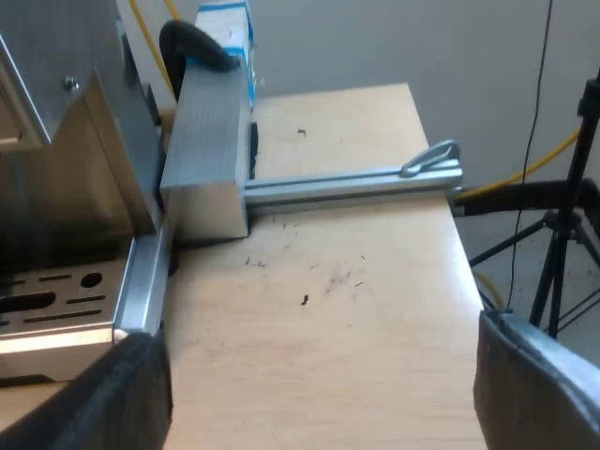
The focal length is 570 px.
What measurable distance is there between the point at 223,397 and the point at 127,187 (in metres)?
0.207

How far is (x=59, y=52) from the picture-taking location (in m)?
0.400

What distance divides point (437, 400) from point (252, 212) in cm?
29.4

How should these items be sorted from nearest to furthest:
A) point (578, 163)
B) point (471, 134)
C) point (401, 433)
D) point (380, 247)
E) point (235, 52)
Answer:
point (401, 433)
point (380, 247)
point (235, 52)
point (578, 163)
point (471, 134)

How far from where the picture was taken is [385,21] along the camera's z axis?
1.332 m

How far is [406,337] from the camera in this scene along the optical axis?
0.508 m

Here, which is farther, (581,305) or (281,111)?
(581,305)

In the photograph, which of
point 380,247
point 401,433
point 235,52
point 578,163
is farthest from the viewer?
point 578,163

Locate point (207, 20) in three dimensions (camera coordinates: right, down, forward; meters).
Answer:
(-0.161, -0.344, 0.922)

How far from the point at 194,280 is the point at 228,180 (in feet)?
0.355

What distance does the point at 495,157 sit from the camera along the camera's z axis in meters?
1.625

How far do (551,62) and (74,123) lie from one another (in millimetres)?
1289

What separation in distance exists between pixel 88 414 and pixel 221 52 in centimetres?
73.9

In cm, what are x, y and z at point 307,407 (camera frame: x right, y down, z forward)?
(-0.1, 14.0, 46.6)

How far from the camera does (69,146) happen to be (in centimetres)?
48.7

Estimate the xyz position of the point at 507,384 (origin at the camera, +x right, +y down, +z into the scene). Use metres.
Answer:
(0.033, 0.025, 0.096)

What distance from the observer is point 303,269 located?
0.582 metres

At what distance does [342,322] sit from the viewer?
52.8cm

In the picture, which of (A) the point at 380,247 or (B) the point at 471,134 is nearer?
(A) the point at 380,247

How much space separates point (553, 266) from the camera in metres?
1.104

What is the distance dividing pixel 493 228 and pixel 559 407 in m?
1.778

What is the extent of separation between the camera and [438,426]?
17.44 inches

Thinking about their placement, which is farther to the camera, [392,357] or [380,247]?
[380,247]
